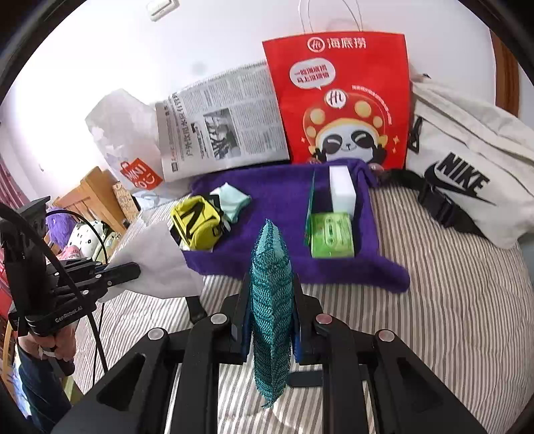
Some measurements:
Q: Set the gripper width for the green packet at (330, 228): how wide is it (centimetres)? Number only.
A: 5
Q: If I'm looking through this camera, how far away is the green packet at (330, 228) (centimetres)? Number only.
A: 26
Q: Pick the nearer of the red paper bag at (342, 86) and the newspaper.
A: red paper bag
